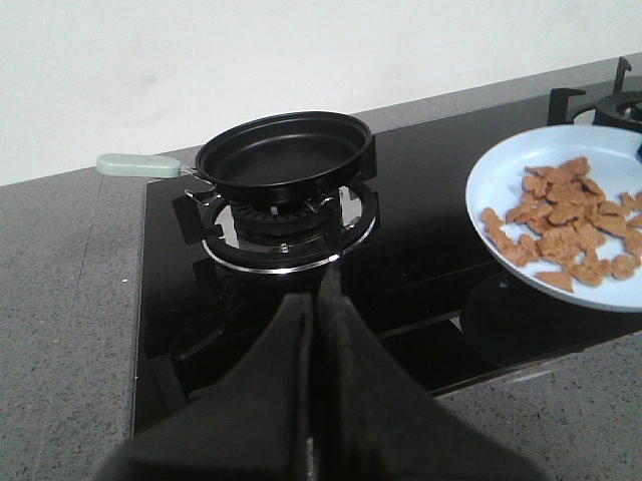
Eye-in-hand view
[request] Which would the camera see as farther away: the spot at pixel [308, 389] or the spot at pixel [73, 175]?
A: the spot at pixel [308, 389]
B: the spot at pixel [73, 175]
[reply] B
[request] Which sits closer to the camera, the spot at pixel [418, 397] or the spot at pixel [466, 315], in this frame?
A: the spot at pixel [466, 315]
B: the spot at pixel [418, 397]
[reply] B
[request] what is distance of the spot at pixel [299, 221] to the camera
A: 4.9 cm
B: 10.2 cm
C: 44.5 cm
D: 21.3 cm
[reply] C
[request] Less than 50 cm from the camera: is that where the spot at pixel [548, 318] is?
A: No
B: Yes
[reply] B
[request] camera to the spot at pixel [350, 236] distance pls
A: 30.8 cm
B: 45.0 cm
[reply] B
